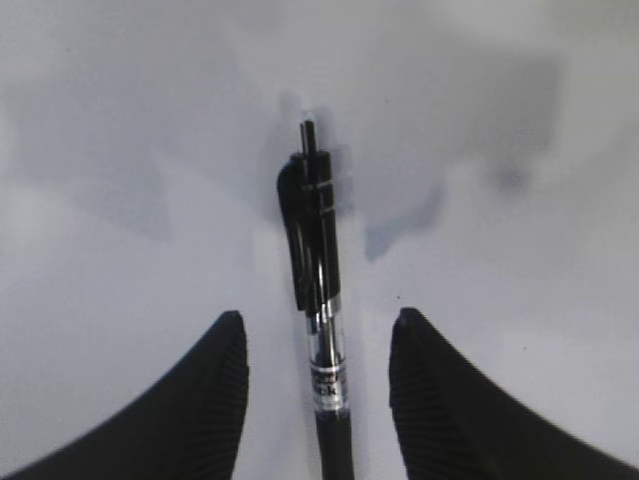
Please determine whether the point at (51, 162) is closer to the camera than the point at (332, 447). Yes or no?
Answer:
Yes
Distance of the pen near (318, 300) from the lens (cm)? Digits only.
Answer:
14.6
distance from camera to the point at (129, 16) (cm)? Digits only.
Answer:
12.9
